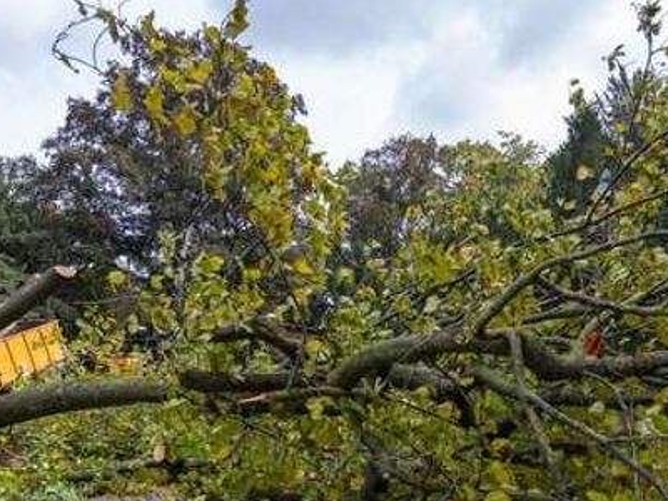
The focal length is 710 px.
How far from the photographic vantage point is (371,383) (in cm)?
224

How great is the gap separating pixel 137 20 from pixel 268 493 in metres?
2.01

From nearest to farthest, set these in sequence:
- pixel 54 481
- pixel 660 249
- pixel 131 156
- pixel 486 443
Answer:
pixel 486 443, pixel 660 249, pixel 54 481, pixel 131 156

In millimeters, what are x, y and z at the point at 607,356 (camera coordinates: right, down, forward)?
(827, 321, 2065)

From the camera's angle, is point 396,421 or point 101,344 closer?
point 396,421

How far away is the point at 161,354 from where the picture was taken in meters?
2.99

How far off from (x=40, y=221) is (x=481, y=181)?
22345mm

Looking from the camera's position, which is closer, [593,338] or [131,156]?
[593,338]

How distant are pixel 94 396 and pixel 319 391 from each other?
1614 millimetres

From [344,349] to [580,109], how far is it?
135 centimetres

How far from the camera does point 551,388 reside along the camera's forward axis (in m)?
2.17

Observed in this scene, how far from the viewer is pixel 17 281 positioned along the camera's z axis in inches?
929

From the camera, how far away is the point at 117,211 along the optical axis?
22.0 m

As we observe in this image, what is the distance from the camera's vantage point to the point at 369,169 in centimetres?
2208

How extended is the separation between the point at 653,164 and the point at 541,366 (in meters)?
1.36

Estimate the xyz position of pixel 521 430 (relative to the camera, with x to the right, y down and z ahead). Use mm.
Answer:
(584, 557, 2116)

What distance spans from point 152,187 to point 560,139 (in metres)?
11.6

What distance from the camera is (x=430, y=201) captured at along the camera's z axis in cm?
395

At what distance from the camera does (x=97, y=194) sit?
22.3 m

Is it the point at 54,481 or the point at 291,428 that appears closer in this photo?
the point at 291,428

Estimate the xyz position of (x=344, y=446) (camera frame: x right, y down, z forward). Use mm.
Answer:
(42, 705, 2482)

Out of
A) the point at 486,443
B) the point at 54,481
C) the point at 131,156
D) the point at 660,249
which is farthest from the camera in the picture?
the point at 131,156

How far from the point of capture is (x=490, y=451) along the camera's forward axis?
210 centimetres
